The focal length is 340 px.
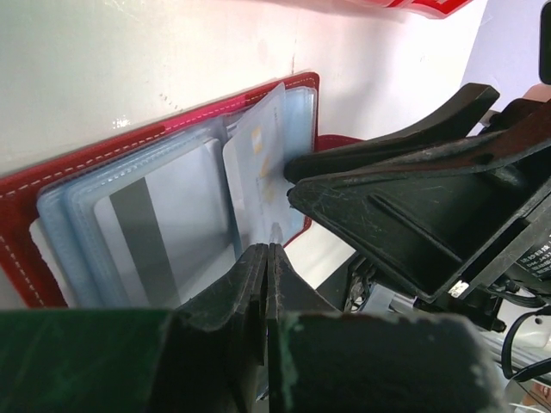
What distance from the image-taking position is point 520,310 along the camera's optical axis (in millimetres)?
353

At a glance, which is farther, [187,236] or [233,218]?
[233,218]

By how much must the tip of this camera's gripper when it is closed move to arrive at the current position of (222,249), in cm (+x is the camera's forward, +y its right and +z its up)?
(0.5, -2.1, -0.2)

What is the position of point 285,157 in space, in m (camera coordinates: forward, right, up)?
(0.180, 0.003, 0.028)

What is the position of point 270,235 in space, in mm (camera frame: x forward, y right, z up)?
(186, -5, -14)

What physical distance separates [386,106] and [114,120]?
255 millimetres

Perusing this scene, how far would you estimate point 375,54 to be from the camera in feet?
0.806

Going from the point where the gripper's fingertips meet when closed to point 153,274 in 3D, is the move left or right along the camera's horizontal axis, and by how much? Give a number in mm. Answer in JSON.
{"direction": "left", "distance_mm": 42}

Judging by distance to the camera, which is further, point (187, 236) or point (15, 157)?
point (187, 236)

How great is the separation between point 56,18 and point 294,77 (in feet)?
0.364

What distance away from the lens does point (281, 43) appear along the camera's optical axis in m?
0.157

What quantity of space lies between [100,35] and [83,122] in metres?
0.025

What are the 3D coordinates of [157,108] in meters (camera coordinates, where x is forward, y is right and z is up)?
(0.117, -0.042, 0.035)

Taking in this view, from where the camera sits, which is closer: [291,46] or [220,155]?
[220,155]

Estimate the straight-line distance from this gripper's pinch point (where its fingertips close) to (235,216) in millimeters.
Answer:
20

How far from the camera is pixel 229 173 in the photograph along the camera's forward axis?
13.7 centimetres

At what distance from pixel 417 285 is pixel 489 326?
0.269 meters

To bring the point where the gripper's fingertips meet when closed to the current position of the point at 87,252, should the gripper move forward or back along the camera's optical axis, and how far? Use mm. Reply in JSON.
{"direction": "back", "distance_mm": 48}

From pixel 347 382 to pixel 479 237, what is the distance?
0.141 m

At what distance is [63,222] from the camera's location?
94mm

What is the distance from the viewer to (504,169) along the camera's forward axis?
135mm

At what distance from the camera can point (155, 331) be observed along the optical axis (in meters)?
0.032

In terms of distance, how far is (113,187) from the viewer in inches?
3.96

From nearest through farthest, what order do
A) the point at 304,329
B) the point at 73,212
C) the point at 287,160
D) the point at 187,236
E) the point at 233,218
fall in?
the point at 304,329, the point at 73,212, the point at 187,236, the point at 233,218, the point at 287,160

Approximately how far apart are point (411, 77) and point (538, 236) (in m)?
0.233

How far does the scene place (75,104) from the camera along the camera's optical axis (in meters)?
0.094

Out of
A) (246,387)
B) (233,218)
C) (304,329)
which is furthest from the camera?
(233,218)
